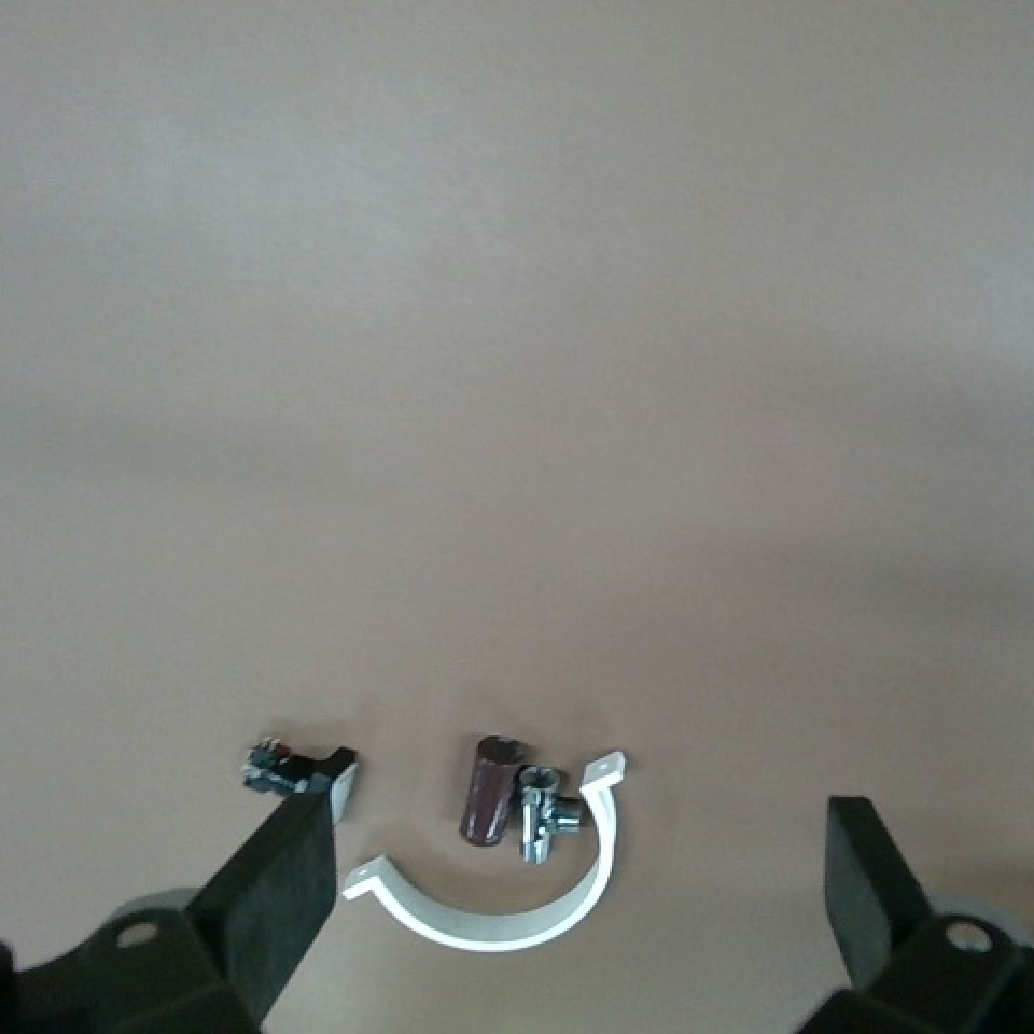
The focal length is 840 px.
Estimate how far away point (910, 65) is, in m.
0.407
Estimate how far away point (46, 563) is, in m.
0.488
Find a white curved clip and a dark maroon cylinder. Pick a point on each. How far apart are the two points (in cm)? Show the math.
White curved clip: at (468, 931), depth ≈ 54.0 cm
Dark maroon cylinder: at (498, 763), depth ≈ 49.3 cm
Offset across the image ≈ 12.6 cm
Depth offset = 54.0 - 49.3 = 4.7 cm
Total distance = √(offset across the image² + depth offset²) = √(12.6² + 4.7²) = 13.4 cm
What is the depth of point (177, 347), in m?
0.453
